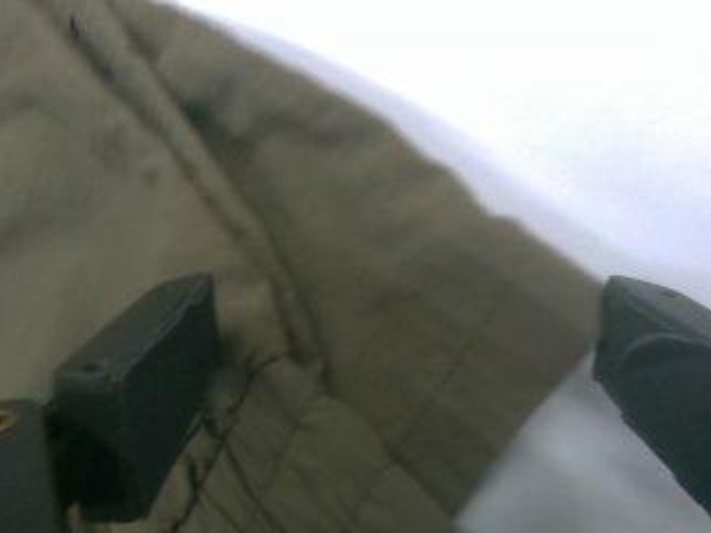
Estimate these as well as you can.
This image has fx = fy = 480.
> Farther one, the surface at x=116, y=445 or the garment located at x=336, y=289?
The garment located at x=336, y=289
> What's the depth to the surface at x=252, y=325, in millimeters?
91 mm
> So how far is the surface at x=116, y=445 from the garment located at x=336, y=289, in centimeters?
4.8 cm
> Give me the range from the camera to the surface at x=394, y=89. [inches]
6.0 in
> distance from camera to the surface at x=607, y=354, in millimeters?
83 mm
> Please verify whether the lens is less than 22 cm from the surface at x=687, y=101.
Yes
